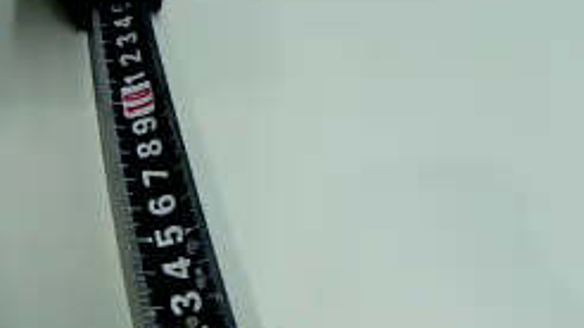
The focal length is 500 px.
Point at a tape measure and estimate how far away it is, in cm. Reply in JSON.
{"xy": [179, 305], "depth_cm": 12.4}
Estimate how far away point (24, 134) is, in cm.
17.7
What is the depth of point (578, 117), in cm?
16.5
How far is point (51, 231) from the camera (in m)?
0.15
